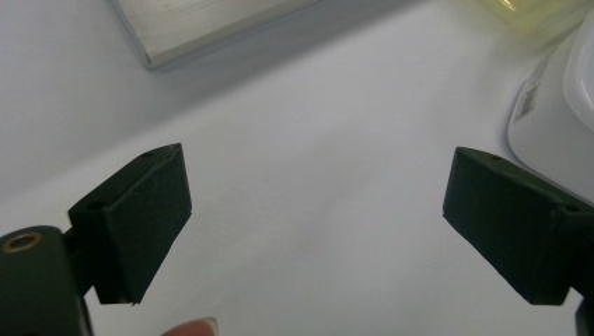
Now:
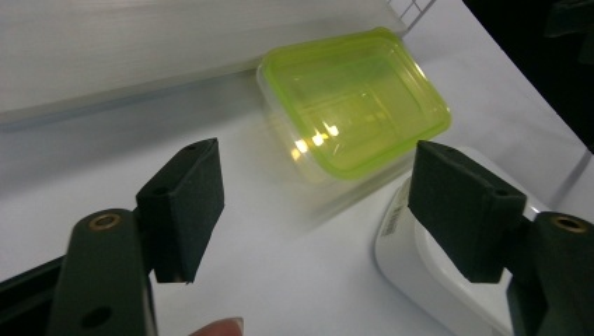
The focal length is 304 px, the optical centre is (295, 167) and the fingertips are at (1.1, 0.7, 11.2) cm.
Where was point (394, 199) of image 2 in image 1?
[525, 83]
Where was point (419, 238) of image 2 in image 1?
[570, 95]
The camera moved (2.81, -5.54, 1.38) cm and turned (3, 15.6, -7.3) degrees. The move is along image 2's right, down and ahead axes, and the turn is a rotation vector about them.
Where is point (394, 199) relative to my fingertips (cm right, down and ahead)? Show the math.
In image 1: (525, 83)
Lens distortion: small
With the camera's turn undone = (525, 83) rotated by (-3, -15.6, 7.3) degrees = (420, 131)
Parallax in y = 131 - 199 = -68 px
Pixels from centre = 131 - 167 = -36 px
Depth = (focal length * move down - pixels from centre * move ahead) / parallax = (304 * (-5.54) - (-36) * 1.38) / (-68) = (-1684.16 - (-49.68)) / (-68) = -1634.48 / (-68) = 24.0 cm
Right of the camera = (x - centre x) * depth / focal length = (394 - 295) * 24.0 / 304 = 7.8 cm
Down from the camera = (y - centre y) * depth / focal length = (199 - 167) * 24.0 / 304 = 2.5 cm
Offset = (right, down, depth) - fingertips = (7.8, 2.5, 24.0) - (1.1, 0.7, 11.2) = (6.7, 1.8, 12.8) cm
Would the fingertips close on that exact spot? no
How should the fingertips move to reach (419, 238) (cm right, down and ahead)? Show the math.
In image 1: (570, 95)
Lens distortion: small
With the camera's turn undone = (570, 95) rotated by (-3, -15.6, 7.3) degrees = (450, 147)
Parallax in y = 147 - 238 = -91 px
Pixels from centre = 147 - 167 = -20 px
Depth = (focal length * move down - pixels from centre * move ahead) / parallax = (304 * (-5.54) - (-20) * 1.38) / (-91) = (-1684.16 - (-27.6)) / (-91) = -1656.56 / (-91) = 18.2 cm
Right of the camera = (x - centre x) * depth / focal length = (419 - 295) * 18.2 / 304 = 7.4 cm
Down from the camera = (y - centre y) * depth / focal length = (238 - 167) * 18.2 / 304 = 4.3 cm
Offset = (right, down, depth) - fingertips = (7.4, 4.3, 18.2) - (1.1, 0.7, 11.2) = (6.3, 3.6, 7.0) cm
Would the fingertips close on that exact spot? no
